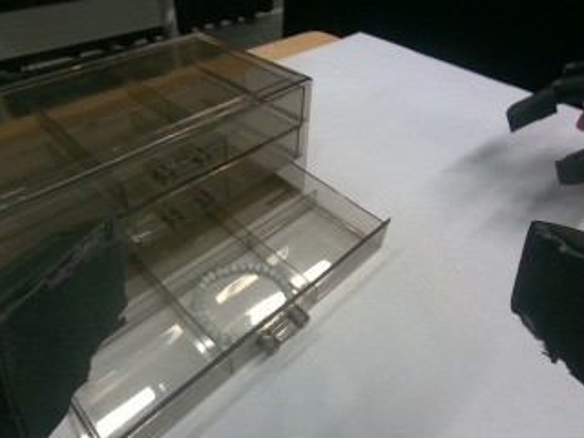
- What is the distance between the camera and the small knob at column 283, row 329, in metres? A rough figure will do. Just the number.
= 0.23
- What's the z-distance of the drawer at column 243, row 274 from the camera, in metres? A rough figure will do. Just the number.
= 0.28
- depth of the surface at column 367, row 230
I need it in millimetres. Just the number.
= 307
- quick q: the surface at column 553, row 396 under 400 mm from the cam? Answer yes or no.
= yes
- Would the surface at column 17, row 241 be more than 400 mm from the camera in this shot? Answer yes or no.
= no
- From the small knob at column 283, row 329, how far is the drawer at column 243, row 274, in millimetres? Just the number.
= 61
